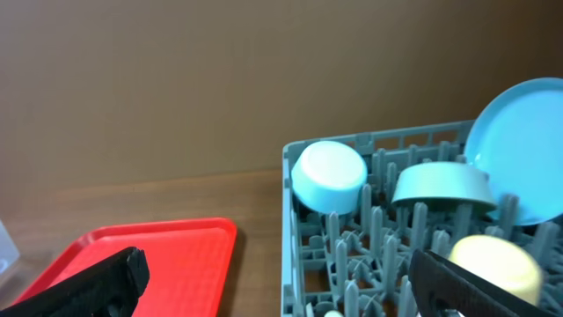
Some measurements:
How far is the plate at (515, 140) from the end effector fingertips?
17 in

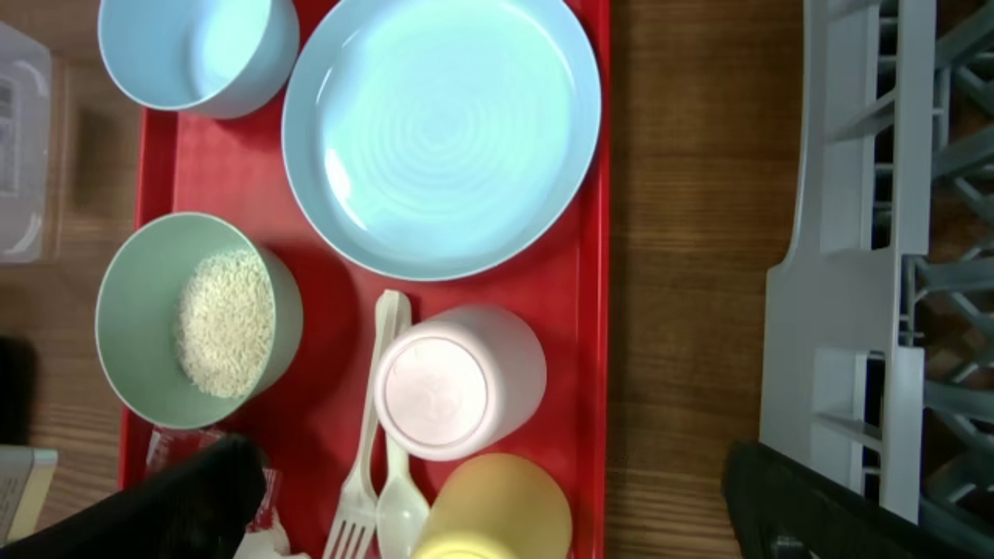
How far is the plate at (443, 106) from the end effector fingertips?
10 in

